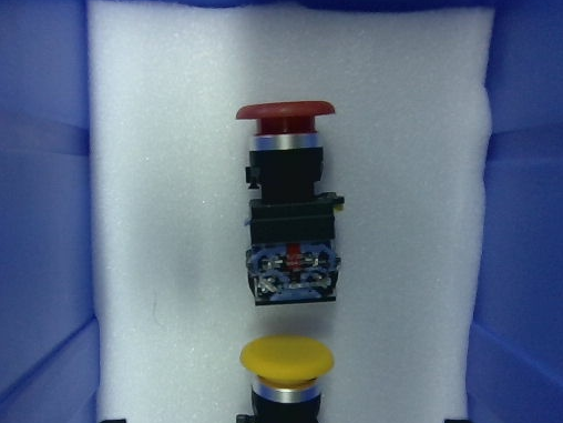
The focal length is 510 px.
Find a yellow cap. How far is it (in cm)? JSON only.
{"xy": [287, 360], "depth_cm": 20.8}
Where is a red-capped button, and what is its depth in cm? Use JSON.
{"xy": [277, 118], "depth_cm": 19.0}
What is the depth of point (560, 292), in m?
0.170
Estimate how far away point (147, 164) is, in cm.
22.0
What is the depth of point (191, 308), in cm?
23.0
